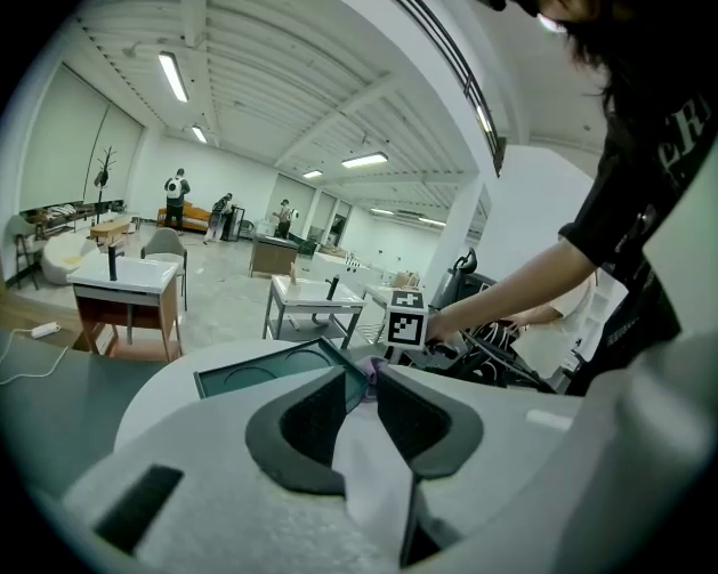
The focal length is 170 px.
Tell me how far it is between the point at (339, 183) and the point at (268, 252). In meters, please. A rough figure will do. Number only.
3.1
Would you say the point at (259, 264) or the point at (339, 183) is farther from the camera?
point at (339, 183)
Can you measure the point at (259, 264) to the point at (419, 124)? In meters, please. A rough figure will do. Number only.
3.3
What's the depth of the point at (419, 124) in this frame? In meters, please. A rough figure will do. Number only.
1.6
How far does the point at (287, 256) lie from the point of view of this shot? In meters, please. A rough figure will do. Number only.
3.1
Tell me how far into the scene the point at (283, 360) sits, measured from the camera. In meters, please. A rough figure will do. Number only.
0.3
